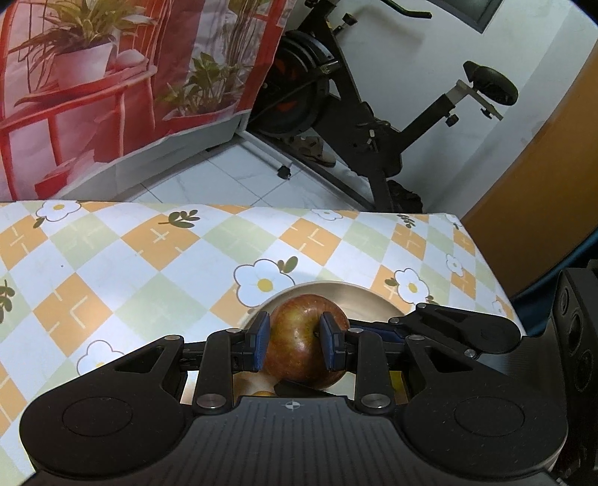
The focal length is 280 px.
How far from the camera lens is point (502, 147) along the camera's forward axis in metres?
0.934

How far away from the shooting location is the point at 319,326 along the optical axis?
5.99 inches

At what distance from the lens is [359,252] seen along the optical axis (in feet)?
1.049

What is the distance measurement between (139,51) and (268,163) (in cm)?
78.3

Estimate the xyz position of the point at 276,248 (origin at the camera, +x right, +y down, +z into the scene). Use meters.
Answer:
(-0.018, -0.004, 0.281)

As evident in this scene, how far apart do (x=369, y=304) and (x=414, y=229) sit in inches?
8.17

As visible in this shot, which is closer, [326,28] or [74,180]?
[74,180]

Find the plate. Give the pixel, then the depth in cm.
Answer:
[358, 295], 24.8 cm

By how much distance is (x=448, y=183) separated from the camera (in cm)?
117.6

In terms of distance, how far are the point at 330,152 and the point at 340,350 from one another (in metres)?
1.383

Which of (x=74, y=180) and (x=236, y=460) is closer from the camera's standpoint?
(x=236, y=460)

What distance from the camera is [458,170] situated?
1111mm

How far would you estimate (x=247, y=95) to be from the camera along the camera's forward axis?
93.9cm

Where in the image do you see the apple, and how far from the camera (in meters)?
(305, 347), 0.144 meters

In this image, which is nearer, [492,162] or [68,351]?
[68,351]

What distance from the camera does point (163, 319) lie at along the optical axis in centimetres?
19.7

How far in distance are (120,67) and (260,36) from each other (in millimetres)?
507

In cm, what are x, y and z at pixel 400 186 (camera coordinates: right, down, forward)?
(51.9, -32.1, 126.4)

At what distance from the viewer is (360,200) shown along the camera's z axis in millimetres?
1191
